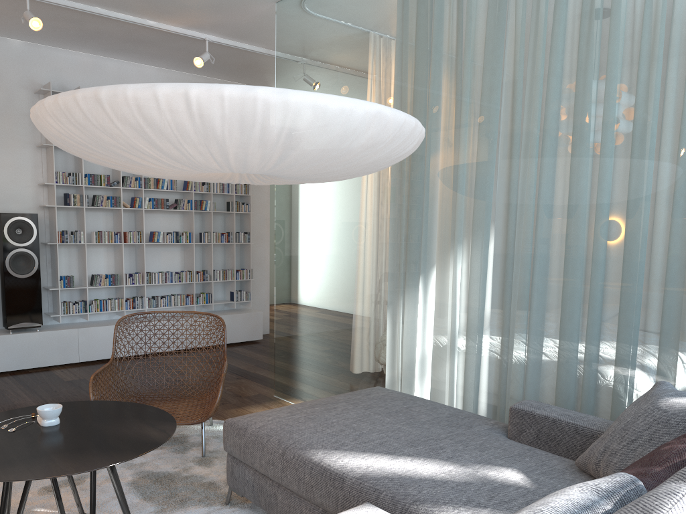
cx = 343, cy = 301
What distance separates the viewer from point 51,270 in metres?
5.37

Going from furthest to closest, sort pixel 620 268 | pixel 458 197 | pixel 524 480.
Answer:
pixel 458 197 → pixel 620 268 → pixel 524 480

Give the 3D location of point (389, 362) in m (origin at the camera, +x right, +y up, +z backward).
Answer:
(0.27, -0.36, -3.45)

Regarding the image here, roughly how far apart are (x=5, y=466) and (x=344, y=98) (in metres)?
1.59

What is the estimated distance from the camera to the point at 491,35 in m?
2.78

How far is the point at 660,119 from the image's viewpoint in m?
2.24

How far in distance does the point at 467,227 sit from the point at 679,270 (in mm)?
1009

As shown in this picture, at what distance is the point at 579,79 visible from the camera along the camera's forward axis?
2.47 meters

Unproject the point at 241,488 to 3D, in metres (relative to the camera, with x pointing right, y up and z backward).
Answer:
(-0.44, -0.80, -2.54)

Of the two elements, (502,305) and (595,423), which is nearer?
(595,423)

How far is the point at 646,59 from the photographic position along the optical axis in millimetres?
2263

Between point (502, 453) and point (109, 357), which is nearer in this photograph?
point (502, 453)

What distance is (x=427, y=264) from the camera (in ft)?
10.4

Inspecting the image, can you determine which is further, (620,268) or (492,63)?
(492,63)

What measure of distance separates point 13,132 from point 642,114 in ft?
16.1

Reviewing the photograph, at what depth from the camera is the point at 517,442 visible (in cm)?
239

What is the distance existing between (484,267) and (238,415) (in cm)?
198

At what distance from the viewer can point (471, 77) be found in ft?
9.45

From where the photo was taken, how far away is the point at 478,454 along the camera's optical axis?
2172mm

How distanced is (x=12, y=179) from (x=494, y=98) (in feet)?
13.9

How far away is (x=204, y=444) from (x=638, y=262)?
2316 mm

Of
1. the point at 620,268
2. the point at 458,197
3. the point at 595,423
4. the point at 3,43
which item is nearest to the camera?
the point at 595,423

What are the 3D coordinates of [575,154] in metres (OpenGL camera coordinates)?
(0.98, 0.62, -2.51)
